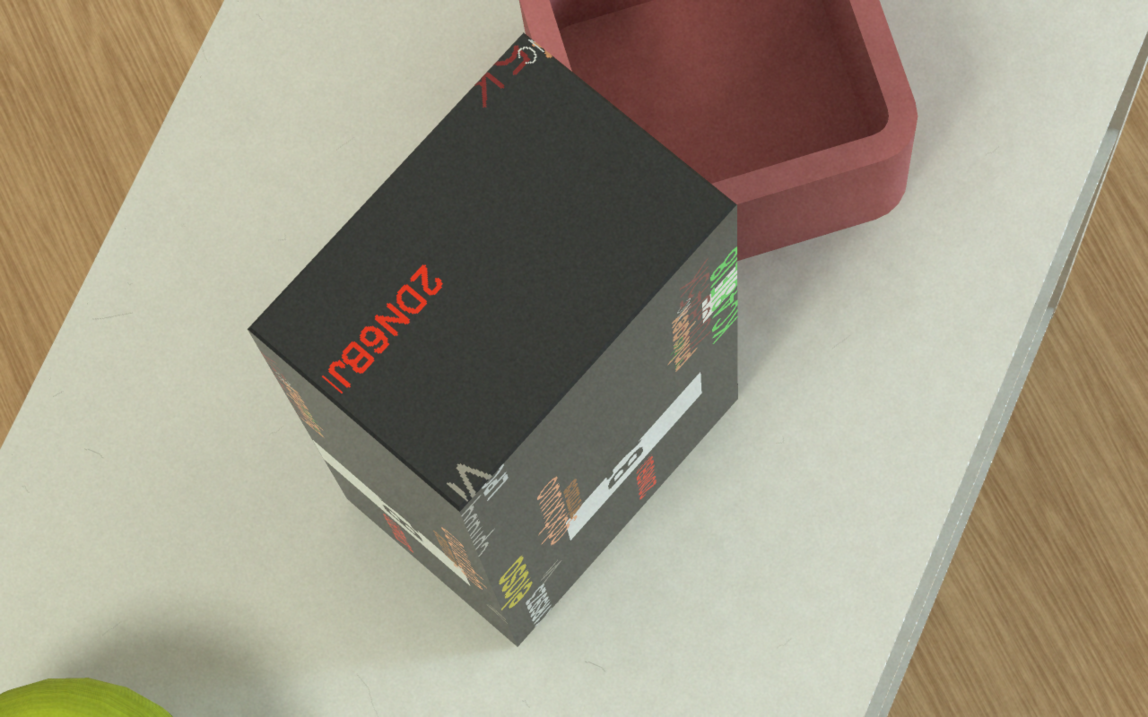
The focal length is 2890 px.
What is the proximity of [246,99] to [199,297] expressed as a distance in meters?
0.062

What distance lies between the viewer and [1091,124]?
33.01 inches

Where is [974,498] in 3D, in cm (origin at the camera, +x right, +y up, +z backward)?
(17.8, -6.2, -128.6)

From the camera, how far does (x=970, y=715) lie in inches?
50.23

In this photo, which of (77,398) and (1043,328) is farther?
(1043,328)

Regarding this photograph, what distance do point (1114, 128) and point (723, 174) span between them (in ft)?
0.968

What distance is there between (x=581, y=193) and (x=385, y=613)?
19.6 cm

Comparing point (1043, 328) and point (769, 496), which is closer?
point (769, 496)

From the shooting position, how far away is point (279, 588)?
0.815m

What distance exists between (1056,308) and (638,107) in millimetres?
520

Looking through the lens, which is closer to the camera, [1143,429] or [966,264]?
[966,264]

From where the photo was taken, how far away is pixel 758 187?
78.5 centimetres

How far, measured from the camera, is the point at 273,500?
0.822 m

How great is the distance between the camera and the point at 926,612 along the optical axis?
50.14 inches

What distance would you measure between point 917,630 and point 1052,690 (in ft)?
0.218

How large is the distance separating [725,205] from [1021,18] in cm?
22.6

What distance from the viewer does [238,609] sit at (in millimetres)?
814

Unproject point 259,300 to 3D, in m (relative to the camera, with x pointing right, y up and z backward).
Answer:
(-0.091, 0.017, -0.838)

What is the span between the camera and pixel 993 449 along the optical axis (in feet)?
4.238

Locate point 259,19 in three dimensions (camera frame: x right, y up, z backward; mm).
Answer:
(-94, 101, -862)

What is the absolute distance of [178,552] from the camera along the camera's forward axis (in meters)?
0.819
